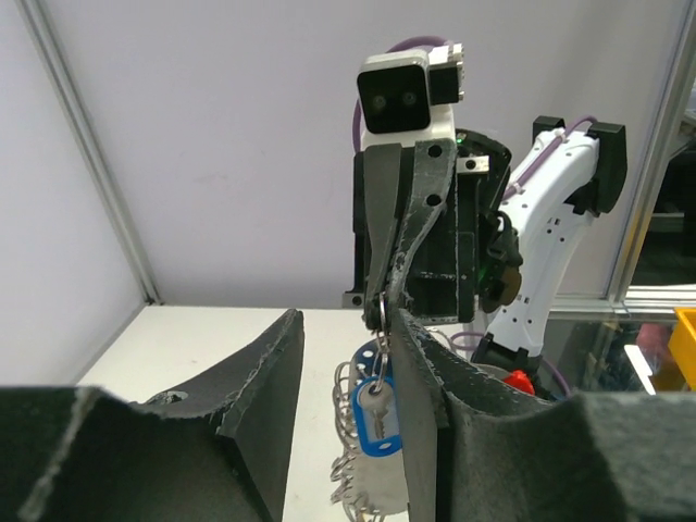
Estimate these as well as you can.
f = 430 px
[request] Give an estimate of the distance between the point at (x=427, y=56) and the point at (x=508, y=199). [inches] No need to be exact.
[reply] Around 8 inches
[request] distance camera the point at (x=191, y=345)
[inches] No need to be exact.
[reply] Around 33 inches
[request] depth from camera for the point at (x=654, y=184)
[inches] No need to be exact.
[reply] Around 27 inches
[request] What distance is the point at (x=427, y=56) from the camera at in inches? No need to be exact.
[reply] Around 10 inches
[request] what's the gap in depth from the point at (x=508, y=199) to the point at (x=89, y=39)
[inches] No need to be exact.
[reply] Around 12 inches
